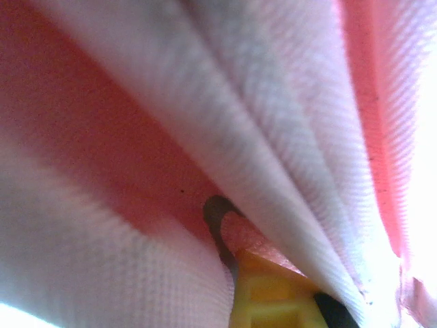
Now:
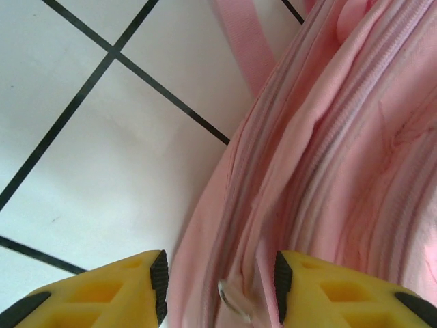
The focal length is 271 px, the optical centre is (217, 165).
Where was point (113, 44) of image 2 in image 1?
out of view
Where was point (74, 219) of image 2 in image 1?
out of view
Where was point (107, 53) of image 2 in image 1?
out of view
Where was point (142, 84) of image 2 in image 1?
out of view
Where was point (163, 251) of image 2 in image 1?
on the gripper
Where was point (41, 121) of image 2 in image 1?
out of view
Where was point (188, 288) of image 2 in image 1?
out of view
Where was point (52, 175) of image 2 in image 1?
out of view
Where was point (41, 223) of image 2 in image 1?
out of view
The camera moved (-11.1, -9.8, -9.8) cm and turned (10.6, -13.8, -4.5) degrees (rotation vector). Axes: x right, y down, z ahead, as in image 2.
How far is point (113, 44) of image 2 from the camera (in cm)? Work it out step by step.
In image 1: out of view, so can't triangulate
Depth by eye ~ 13.3 cm
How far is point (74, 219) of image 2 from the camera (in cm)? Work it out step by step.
In image 1: out of view, so can't triangulate
Depth by eye ~ 13.1 cm
